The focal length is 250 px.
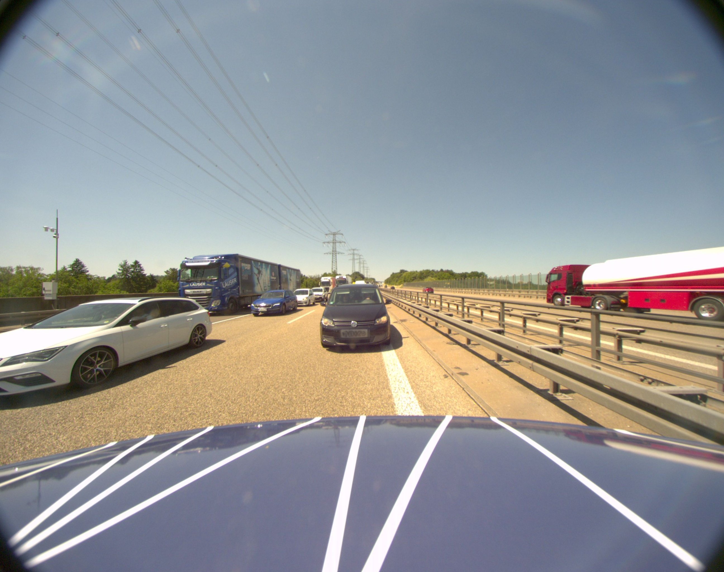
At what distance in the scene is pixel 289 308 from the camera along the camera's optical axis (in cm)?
1580

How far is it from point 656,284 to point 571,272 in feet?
18.6

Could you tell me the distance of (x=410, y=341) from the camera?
24.3ft

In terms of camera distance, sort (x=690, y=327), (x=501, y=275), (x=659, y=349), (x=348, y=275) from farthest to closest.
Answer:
(x=348, y=275) > (x=501, y=275) > (x=690, y=327) > (x=659, y=349)

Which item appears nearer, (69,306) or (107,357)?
(107,357)

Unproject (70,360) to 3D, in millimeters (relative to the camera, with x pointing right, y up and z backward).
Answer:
(-4471, -1091, -3884)

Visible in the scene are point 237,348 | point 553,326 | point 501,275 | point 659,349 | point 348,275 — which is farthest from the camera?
point 348,275

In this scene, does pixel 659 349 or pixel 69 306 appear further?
pixel 69 306

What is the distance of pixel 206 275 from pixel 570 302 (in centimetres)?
2593

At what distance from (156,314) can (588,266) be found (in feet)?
77.2

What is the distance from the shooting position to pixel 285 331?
9759 millimetres

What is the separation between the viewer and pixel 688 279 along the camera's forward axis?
11.9m

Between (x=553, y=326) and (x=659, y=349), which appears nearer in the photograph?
(x=659, y=349)

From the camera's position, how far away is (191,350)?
21.5 feet

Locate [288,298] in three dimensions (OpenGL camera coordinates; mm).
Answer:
(-4537, -575, -15478)

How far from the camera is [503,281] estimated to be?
44.6 m

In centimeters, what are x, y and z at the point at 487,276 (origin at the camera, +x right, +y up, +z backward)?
(2481, 235, -5086)

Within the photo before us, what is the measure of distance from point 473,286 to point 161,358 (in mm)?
59107

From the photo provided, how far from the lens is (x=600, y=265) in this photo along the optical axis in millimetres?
17065

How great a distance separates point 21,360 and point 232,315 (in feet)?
42.5

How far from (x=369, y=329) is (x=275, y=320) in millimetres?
8850

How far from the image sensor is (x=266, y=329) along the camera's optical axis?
1032cm

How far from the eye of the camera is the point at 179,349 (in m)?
6.14
